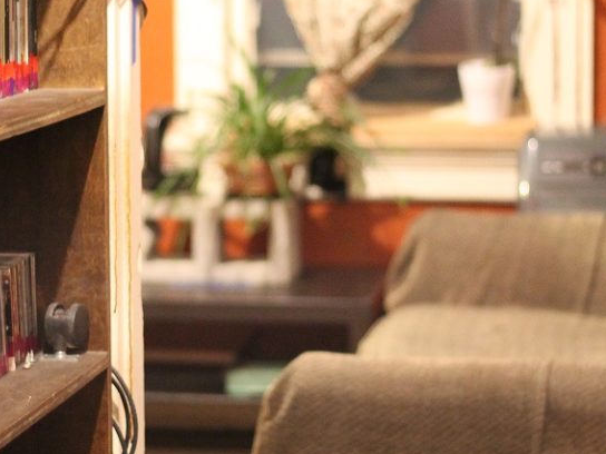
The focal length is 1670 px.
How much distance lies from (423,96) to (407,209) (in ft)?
1.28

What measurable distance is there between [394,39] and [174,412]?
1.29m

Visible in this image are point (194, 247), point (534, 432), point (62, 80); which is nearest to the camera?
point (62, 80)

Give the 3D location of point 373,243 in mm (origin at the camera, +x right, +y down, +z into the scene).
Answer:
(206, 47, 4875)

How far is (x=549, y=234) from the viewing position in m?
4.22

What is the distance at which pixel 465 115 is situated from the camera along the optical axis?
16.1ft

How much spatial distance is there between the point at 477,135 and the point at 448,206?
0.79 ft

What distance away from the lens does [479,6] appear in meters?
4.91

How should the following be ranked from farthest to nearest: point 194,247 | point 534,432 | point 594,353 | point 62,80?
point 194,247, point 594,353, point 534,432, point 62,80

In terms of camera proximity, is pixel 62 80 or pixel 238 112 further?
pixel 238 112

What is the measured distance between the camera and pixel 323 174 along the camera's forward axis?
4.71 m

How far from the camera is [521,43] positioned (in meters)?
4.79

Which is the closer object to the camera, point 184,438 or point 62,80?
point 62,80

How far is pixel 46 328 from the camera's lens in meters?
2.27

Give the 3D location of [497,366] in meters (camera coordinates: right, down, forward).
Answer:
(0.34, 0.24, 2.90)

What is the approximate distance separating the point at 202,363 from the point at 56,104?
262 cm

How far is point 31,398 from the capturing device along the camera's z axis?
2064 millimetres

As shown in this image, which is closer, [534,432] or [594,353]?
[534,432]

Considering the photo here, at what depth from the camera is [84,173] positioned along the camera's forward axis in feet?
7.41

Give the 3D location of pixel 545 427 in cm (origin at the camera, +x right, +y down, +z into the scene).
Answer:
(41, 34, 284)

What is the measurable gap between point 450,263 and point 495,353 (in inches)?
20.4

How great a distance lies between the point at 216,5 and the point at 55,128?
256 cm

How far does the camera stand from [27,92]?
87.9 inches
